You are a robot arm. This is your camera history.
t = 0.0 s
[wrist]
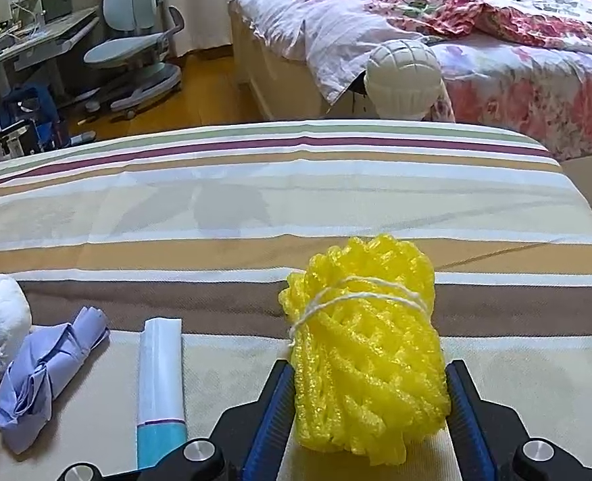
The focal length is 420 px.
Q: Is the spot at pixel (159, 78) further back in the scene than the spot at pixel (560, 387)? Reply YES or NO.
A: YES
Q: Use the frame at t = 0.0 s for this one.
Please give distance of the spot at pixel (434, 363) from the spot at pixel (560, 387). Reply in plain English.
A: That's roughly 7.6 cm.
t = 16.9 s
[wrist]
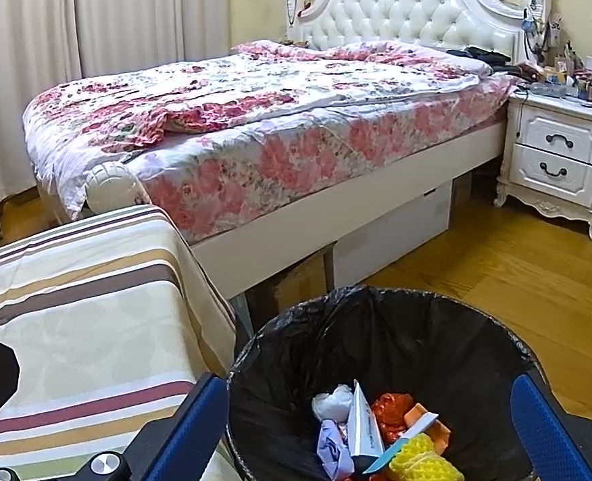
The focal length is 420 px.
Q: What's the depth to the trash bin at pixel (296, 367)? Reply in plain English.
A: The camera is 40.8 cm from the trash bin at pixel (296, 367).
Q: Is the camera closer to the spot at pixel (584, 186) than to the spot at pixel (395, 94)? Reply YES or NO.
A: NO
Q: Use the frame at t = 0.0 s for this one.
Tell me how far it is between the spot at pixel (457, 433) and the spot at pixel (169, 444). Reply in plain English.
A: I get 9.5 cm.
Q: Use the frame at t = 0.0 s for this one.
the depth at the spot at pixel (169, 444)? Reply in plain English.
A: Its depth is about 12.6 cm.
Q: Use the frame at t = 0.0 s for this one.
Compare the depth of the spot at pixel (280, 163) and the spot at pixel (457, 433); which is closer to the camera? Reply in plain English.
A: The spot at pixel (457, 433) is closer.
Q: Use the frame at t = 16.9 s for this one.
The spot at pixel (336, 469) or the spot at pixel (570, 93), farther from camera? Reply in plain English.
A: The spot at pixel (570, 93) is farther.
